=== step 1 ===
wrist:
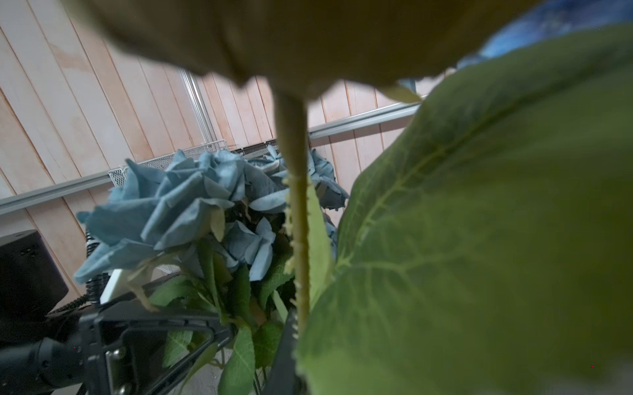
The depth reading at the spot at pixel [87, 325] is 0.138 m.
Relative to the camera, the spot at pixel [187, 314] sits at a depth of 0.148 m.
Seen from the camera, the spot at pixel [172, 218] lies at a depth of 0.106 m.
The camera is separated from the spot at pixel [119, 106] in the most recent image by 0.673 m.
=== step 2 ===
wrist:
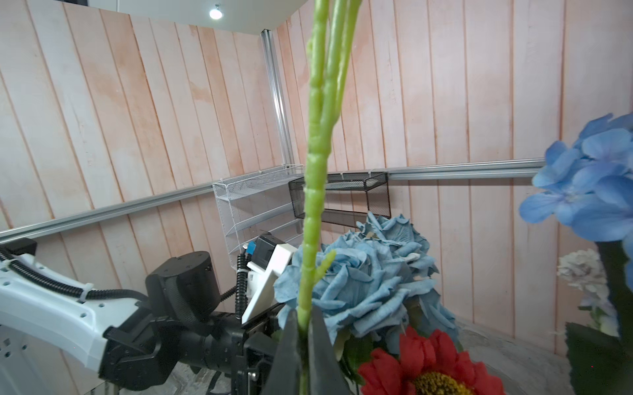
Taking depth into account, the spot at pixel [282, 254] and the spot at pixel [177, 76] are 0.737 m apart.
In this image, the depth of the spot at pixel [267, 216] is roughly 0.854 m.
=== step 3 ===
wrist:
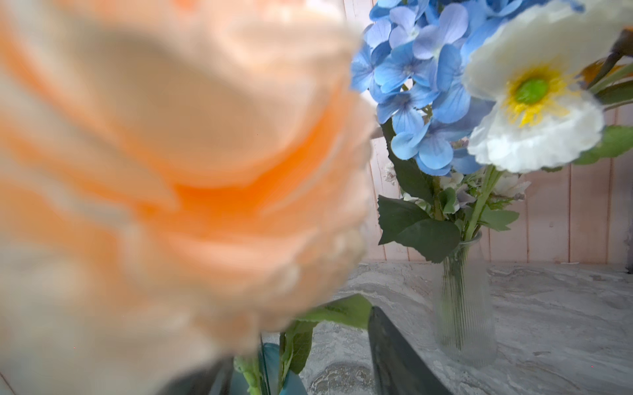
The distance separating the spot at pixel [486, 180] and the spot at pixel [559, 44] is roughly 0.188 m.
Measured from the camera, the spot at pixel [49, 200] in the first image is 0.532 m away.
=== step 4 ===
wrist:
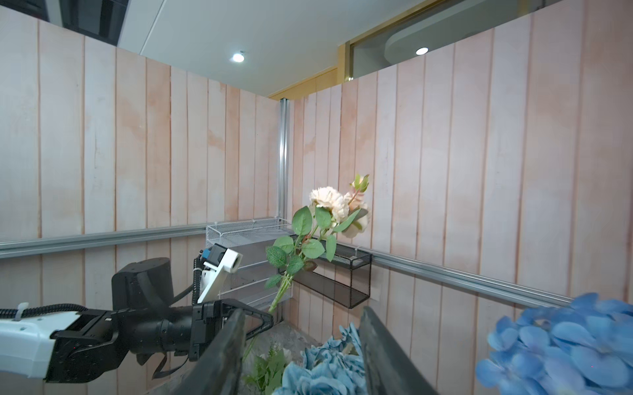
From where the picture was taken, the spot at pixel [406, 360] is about 0.065 m away.
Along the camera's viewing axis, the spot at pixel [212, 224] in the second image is 0.791 m out.
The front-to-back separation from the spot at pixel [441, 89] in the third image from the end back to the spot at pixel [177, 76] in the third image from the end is 0.184 m.
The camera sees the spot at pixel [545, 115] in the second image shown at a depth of 0.418 m.
